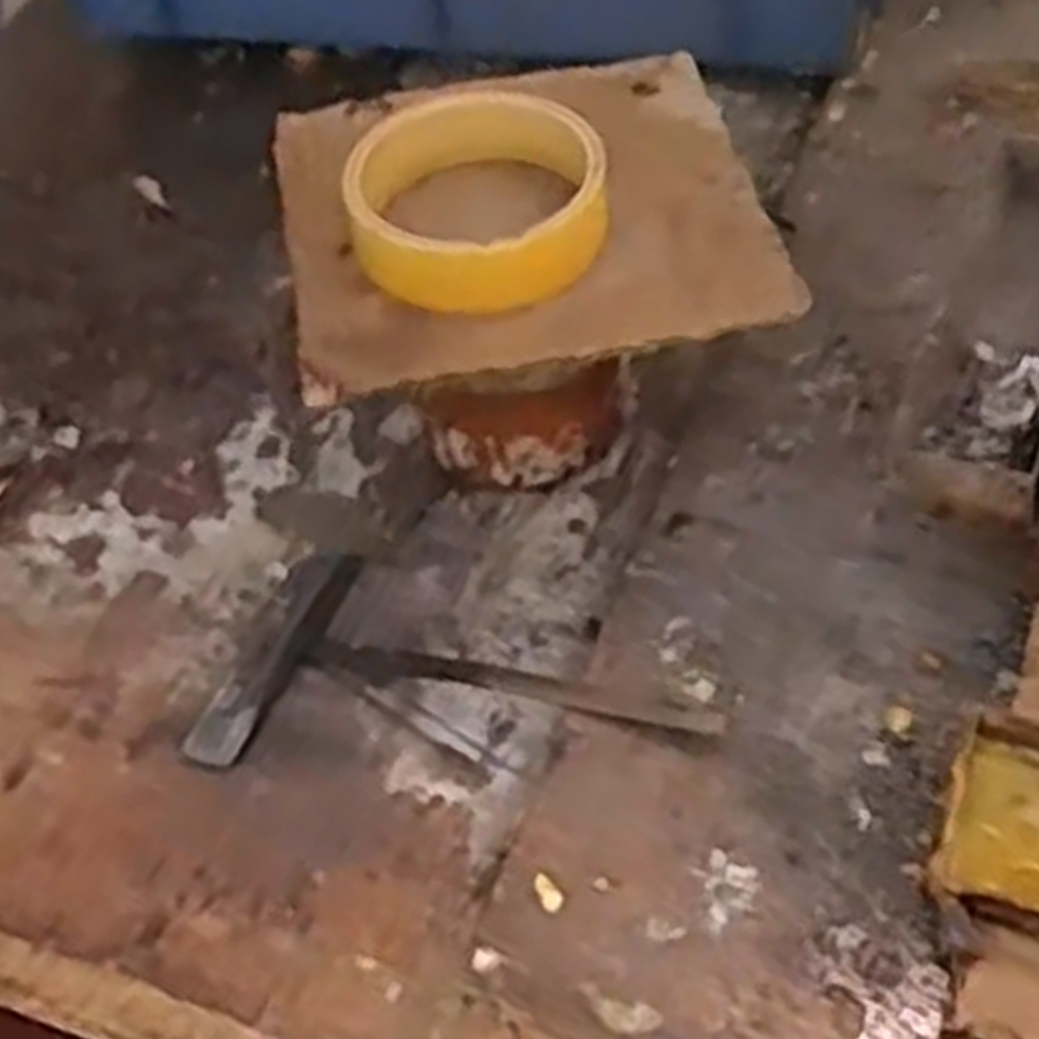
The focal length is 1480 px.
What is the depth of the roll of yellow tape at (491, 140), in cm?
49.8
